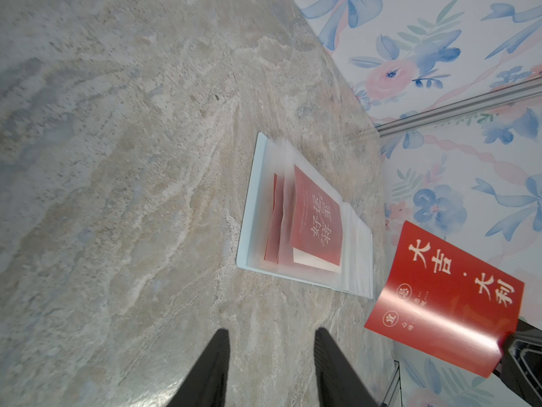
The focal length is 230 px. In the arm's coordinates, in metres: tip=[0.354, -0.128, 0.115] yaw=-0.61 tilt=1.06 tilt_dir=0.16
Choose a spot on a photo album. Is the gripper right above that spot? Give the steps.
Photo album: at (249, 211)
Where the gripper would land: (157, 303)
Error right in the image ≈ 0.089 m
Error up in the image ≈ 0.072 m
Image right, in the arm's axes = (cos(yaw), sin(yaw)) = (cos(-0.61), sin(-0.61)) = (0.820, -0.573)
Image up, in the arm's axes = (-sin(yaw), cos(yaw)) = (0.573, 0.820)
Move = error right · image right + error up · image up = 0.089 · (0.820, -0.573) + 0.072 · (0.573, 0.820) = (0.114, 0.008) m
Target = tip + move = (0.354, -0.128) + (0.114, 0.008) = (0.468, -0.120) m
Distance to move = √(0.114² + 0.008²) = 0.114 m
Lined up (within 0.02 m)? 0.114 ≥ 0.02, so no
